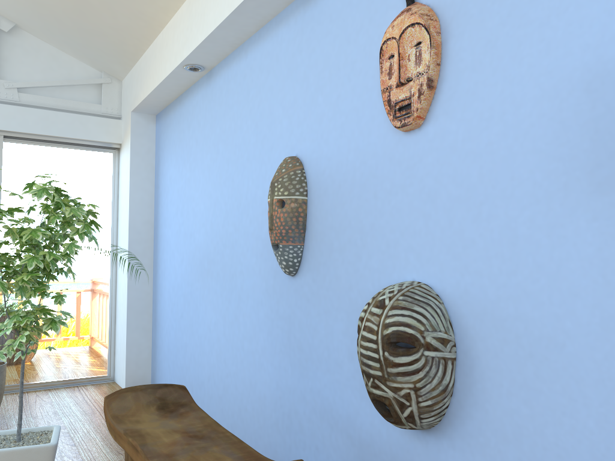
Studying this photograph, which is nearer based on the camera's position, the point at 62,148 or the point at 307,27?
the point at 307,27

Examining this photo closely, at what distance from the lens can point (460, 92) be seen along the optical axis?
1571mm

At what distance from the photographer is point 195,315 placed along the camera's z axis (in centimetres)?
343

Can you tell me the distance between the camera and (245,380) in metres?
2.76

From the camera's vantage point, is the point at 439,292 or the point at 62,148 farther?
the point at 62,148

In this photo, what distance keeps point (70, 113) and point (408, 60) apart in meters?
3.56

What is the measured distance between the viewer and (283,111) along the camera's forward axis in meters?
2.50

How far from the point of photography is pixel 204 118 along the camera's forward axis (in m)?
3.40

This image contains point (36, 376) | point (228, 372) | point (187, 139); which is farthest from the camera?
point (36, 376)

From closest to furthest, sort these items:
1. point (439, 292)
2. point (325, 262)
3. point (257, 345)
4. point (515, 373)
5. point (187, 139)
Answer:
1. point (515, 373)
2. point (439, 292)
3. point (325, 262)
4. point (257, 345)
5. point (187, 139)

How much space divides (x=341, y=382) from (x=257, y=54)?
1.71 m

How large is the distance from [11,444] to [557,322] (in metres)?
2.23

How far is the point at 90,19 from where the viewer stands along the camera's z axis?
374cm

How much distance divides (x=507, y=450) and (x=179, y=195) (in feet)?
9.50

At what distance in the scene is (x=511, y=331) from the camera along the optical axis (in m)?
1.40

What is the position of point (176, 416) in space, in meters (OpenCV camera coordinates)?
(-0.48, 0.68, 1.95)

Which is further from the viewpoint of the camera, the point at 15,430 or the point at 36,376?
the point at 36,376

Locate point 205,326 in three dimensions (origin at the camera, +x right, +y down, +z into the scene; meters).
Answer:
(-0.62, 0.59, 3.27)

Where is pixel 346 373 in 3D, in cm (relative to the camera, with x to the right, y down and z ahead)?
(15, 54, 201)

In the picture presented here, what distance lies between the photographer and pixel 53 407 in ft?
12.0

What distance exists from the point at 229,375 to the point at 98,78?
296 centimetres

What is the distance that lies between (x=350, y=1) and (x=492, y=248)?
1171mm

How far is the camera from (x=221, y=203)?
312cm
